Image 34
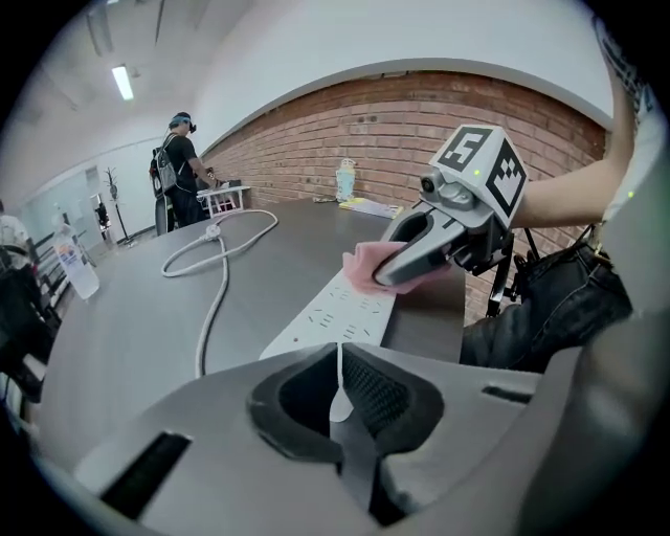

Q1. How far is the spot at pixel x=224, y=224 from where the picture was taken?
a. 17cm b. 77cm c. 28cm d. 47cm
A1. d. 47cm

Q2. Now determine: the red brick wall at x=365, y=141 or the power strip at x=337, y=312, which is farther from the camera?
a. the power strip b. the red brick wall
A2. b. the red brick wall

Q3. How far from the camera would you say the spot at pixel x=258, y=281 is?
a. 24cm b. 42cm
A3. a. 24cm

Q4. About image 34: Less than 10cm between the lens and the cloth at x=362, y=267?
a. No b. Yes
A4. a. No

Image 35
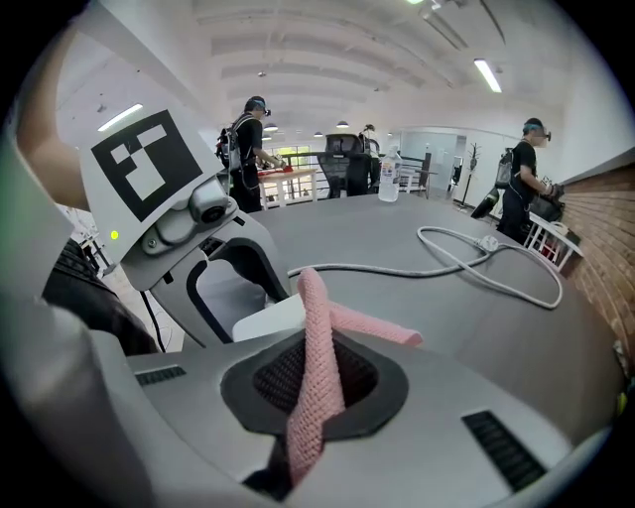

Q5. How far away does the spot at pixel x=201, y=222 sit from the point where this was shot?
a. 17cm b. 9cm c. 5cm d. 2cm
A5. b. 9cm

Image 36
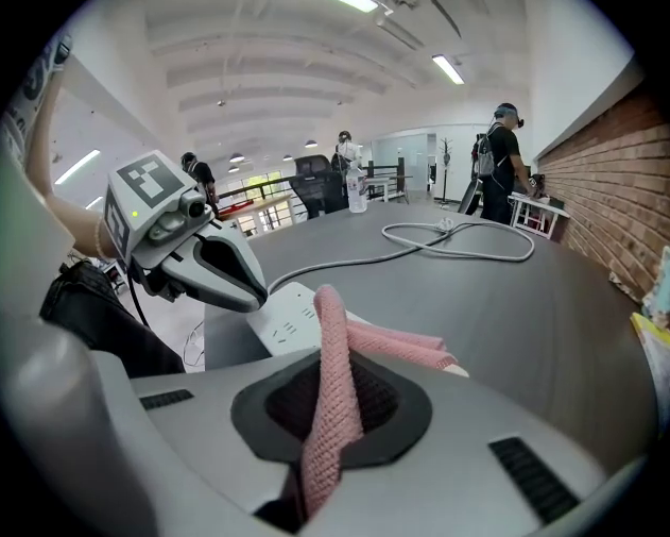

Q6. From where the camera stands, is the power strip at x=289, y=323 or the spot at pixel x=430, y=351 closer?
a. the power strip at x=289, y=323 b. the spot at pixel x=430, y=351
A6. b. the spot at pixel x=430, y=351

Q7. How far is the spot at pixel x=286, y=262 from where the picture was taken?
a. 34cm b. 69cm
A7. a. 34cm

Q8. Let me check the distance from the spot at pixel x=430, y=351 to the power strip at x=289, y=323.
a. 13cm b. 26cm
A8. a. 13cm

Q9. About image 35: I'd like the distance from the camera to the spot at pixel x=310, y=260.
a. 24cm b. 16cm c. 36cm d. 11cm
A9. a. 24cm

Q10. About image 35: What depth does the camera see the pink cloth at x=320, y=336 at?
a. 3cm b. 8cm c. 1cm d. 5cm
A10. b. 8cm

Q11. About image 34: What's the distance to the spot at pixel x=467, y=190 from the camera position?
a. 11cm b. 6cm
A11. a. 11cm

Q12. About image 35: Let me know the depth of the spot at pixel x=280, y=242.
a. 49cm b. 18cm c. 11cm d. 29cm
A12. d. 29cm

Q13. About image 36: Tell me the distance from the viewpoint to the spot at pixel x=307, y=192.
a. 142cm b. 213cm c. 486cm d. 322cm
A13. a. 142cm

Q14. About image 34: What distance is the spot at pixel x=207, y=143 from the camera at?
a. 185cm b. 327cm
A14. a. 185cm

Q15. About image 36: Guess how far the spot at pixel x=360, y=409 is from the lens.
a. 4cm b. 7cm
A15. b. 7cm

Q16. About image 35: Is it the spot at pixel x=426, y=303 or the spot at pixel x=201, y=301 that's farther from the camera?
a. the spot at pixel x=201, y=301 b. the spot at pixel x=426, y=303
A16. b. the spot at pixel x=426, y=303

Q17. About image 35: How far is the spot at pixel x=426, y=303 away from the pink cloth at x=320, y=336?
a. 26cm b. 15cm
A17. b. 15cm

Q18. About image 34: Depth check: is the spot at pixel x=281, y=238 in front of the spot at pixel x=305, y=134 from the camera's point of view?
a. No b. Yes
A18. b. Yes

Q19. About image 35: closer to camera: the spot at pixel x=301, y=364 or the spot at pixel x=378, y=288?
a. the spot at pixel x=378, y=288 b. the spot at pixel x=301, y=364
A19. b. the spot at pixel x=301, y=364

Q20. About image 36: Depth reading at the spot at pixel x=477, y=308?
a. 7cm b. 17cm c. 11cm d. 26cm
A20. b. 17cm

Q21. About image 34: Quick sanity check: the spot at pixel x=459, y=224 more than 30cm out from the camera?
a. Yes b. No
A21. b. No

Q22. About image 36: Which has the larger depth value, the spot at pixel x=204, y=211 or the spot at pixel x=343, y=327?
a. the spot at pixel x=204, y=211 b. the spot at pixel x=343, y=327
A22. a. the spot at pixel x=204, y=211

